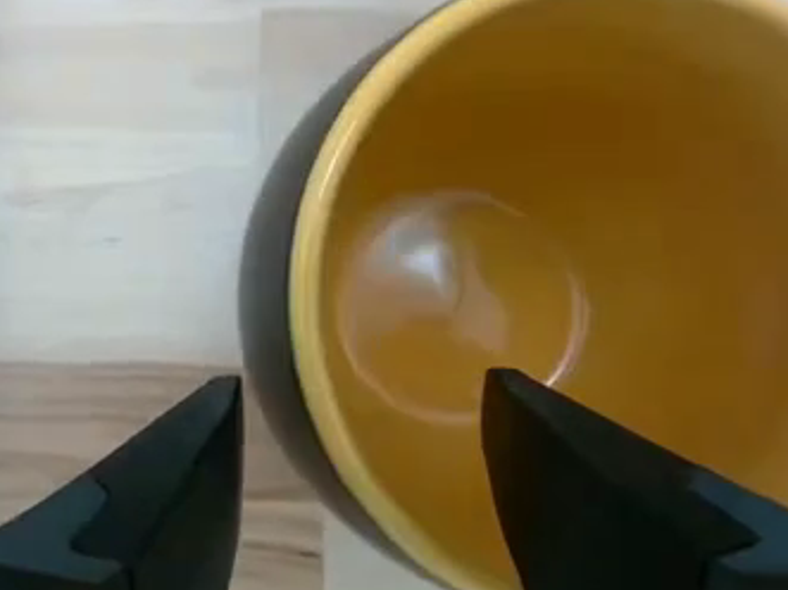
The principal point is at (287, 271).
Q: Vector, fingertips to the yellow-lined mug, camera axes x right, y down, z forward, centimetres.
A: (5.1, -3.4, 4.0)
